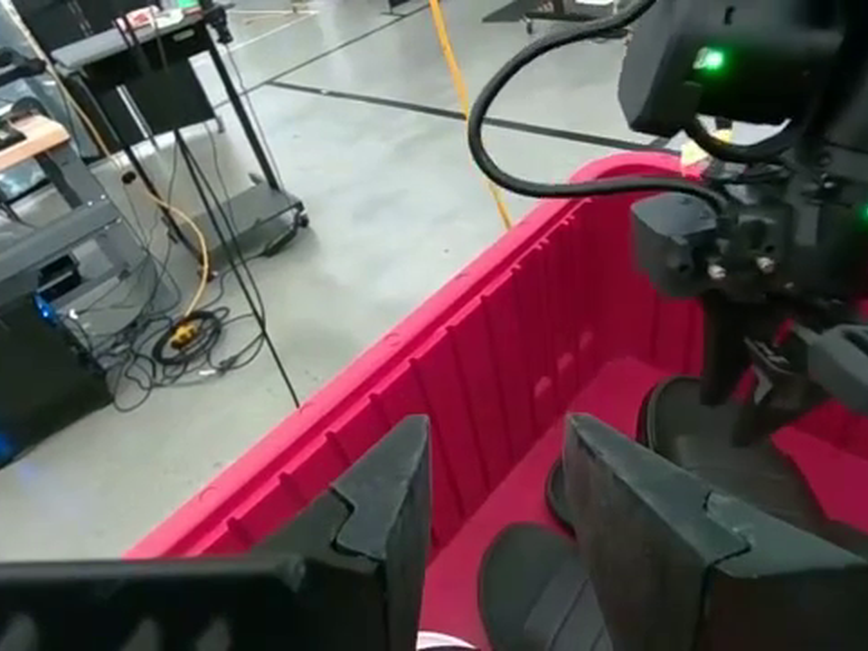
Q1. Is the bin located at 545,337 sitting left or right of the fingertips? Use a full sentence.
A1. To bring the tool in line with the bin located at 545,337, nudge it right.

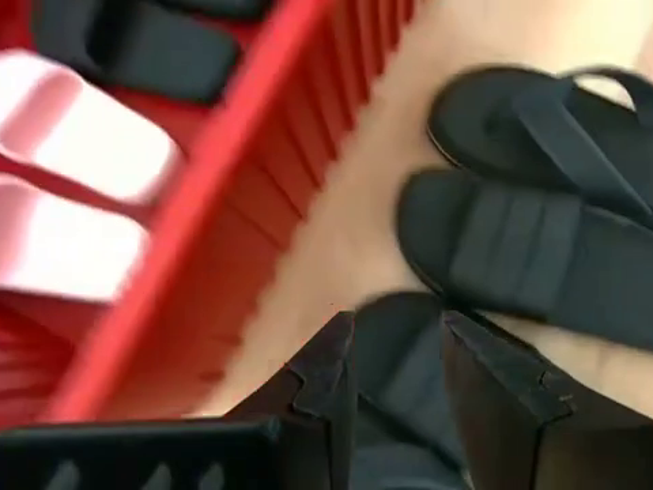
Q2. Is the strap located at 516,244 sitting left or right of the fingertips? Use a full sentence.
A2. To bring the tool in line with the strap located at 516,244, nudge it right.

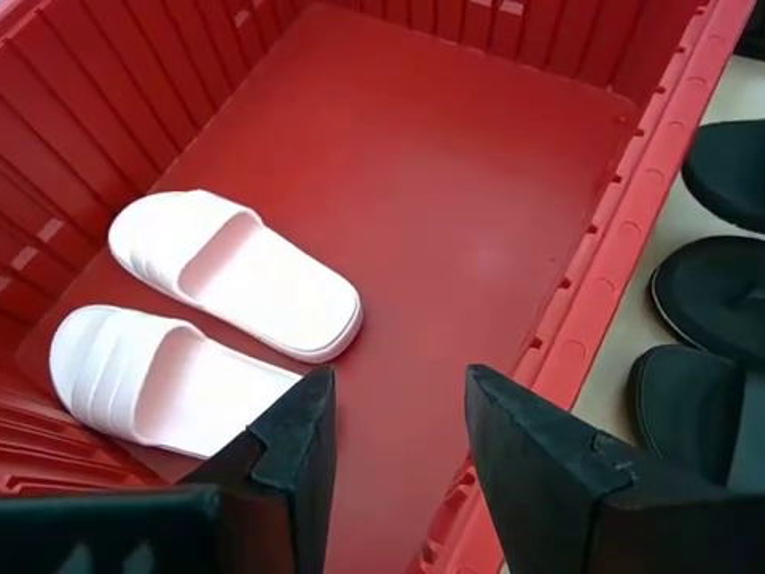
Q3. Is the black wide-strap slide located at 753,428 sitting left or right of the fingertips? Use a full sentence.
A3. To bring the tool in line with the black wide-strap slide located at 753,428, nudge it right.

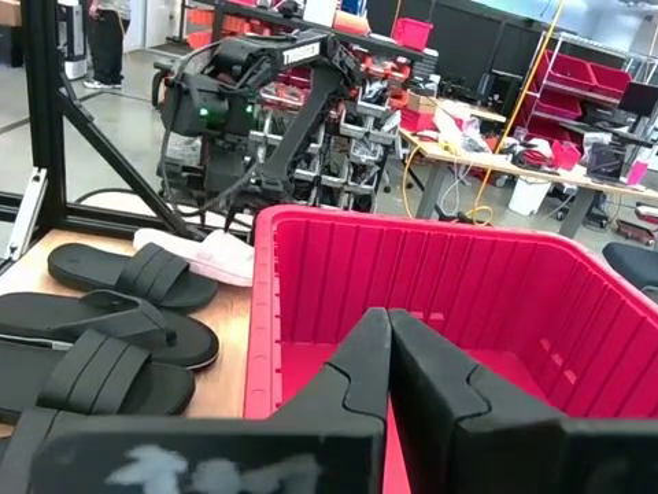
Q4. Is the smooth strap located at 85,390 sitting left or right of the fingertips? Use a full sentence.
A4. To bring the tool in line with the smooth strap located at 85,390, nudge it left.

